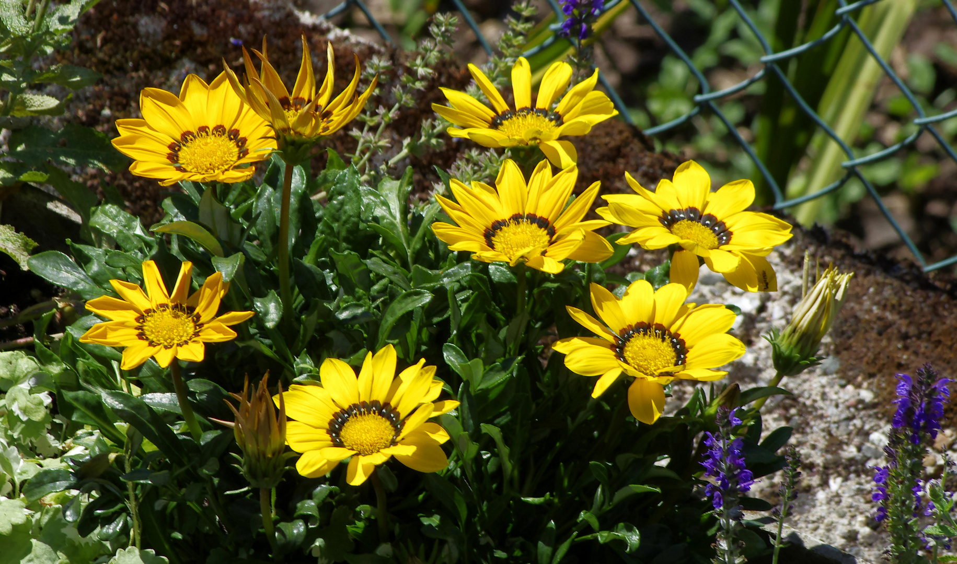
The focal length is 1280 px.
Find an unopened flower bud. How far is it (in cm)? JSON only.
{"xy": [260, 435], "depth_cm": 50.6}
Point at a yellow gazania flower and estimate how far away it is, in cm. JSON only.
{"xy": [702, 227], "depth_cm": 56.7}
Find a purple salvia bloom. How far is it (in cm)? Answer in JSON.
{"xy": [726, 466], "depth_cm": 52.7}
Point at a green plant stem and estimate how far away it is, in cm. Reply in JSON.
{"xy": [286, 243], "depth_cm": 55.5}
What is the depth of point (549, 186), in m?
0.569
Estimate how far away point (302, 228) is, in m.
0.642
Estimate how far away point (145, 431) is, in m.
0.564
